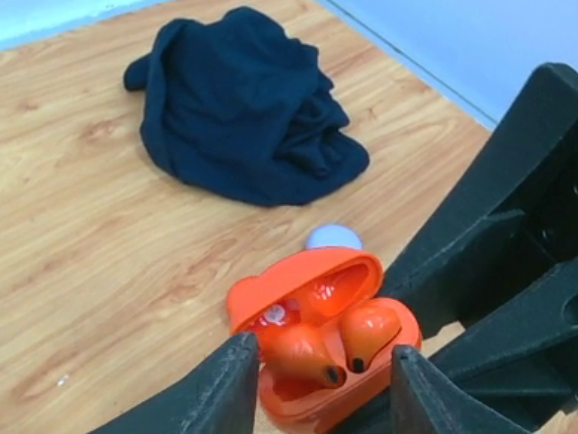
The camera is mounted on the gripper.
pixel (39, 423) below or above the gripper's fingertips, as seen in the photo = below
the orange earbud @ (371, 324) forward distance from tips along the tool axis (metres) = 0.009
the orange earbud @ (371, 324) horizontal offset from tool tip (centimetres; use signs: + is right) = +1.3
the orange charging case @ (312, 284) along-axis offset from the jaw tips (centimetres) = 1.7
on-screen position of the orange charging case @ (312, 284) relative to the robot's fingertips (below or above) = above
